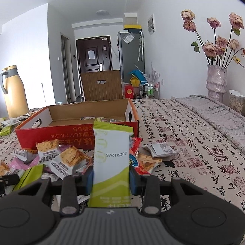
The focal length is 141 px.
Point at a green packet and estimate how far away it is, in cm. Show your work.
Location: (111, 160)
Edges: (93, 164), (129, 165)
Apparent span = √((129 − 93)² + (165 − 164)²) = 36 px
Actual span ≈ 3.3 cm
Depth = focal length × actual span / apparent span = 141 × 3.3 / 36 = 12.9 cm
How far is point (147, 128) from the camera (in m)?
0.432
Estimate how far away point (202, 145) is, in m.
0.318
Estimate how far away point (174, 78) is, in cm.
145.3
